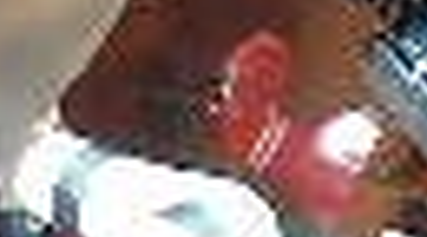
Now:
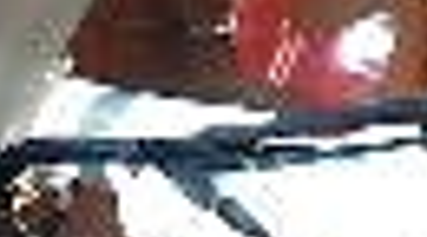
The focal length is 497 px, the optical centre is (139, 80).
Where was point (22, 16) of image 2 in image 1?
[25, 64]
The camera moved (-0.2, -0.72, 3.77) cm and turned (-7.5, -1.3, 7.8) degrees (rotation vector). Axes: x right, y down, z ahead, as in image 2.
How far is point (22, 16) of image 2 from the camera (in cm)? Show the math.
In image 1: (25, 64)
Lens distortion: small
With the camera's turn undone = (25, 64) rotated by (7.5, 1.3, -7.8) degrees = (30, 14)
Parallax in x = 30 − 22 = 8 px, too small to triangulate
Depth by eye ≈ 42.9 cm
